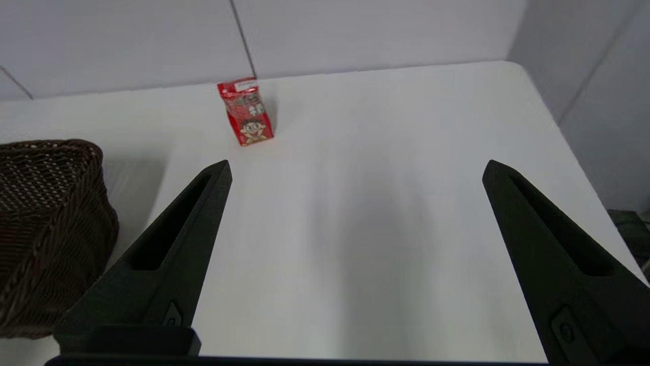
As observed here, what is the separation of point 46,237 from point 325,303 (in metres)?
0.234

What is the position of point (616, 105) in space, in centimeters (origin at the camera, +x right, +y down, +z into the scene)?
(62.6, -17.2, 70.3)

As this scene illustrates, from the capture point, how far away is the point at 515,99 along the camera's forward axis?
450mm

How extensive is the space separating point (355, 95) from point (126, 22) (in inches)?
13.43

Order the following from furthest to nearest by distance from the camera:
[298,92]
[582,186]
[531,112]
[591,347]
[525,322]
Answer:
1. [298,92]
2. [531,112]
3. [582,186]
4. [525,322]
5. [591,347]

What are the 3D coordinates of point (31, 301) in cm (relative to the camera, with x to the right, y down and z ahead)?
(-22.7, 9.0, 25.2)

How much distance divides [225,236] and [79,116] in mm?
364

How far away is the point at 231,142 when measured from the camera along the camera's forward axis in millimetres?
448

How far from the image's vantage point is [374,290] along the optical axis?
307 millimetres

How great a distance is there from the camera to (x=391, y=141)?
0.423 meters

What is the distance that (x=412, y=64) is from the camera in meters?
0.515

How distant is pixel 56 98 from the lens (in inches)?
21.88

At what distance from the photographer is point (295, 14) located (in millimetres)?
453

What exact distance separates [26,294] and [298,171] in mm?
268

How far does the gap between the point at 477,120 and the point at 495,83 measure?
0.090m

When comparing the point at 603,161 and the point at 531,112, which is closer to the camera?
the point at 531,112

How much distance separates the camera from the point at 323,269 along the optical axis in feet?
1.062

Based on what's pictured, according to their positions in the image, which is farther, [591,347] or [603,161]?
[603,161]

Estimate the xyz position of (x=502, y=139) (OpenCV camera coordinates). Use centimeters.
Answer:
(22.2, -5.7, 40.8)

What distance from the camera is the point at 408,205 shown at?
0.361 m

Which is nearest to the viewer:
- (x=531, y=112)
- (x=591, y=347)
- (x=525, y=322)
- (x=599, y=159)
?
(x=591, y=347)

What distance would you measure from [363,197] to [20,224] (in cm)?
40.2

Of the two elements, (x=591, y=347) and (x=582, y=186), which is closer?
(x=591, y=347)
